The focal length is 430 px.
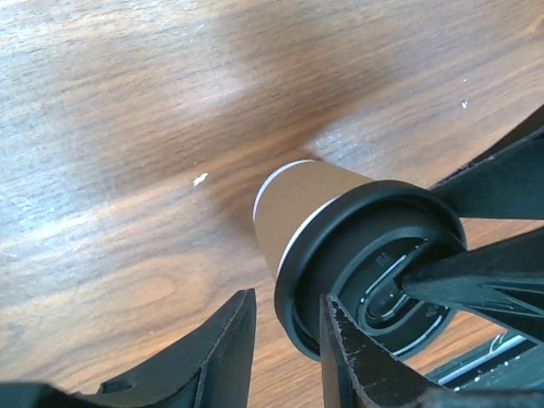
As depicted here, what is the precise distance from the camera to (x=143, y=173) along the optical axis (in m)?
0.227

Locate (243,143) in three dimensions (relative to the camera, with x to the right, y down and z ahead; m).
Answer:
(-0.015, -0.032, 0.237)

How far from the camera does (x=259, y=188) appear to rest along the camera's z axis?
0.248m

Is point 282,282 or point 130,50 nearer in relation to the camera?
point 282,282

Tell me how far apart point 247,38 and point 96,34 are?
69 millimetres

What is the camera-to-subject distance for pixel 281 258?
0.550 ft

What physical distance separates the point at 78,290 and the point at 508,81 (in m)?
0.293

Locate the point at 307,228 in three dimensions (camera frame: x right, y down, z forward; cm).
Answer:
(1.3, 0.9, 16.2)

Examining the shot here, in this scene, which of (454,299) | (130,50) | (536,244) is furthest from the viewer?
(130,50)

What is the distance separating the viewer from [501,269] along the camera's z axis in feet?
0.405

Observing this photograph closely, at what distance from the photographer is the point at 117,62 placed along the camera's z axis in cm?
20.7

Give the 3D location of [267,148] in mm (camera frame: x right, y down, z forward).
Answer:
(-2, -31, 241)

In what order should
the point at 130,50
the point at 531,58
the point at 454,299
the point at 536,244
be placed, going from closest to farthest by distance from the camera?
1. the point at 536,244
2. the point at 454,299
3. the point at 130,50
4. the point at 531,58

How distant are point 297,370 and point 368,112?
0.187 metres

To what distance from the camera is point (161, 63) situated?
0.696ft

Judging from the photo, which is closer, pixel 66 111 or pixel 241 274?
pixel 66 111

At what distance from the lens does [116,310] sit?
0.247 m

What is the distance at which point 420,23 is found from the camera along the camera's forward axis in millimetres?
242

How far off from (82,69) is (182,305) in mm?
137

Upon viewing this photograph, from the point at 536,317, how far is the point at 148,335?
0.208m

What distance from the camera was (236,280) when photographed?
0.264 m

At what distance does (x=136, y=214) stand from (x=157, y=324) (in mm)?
71
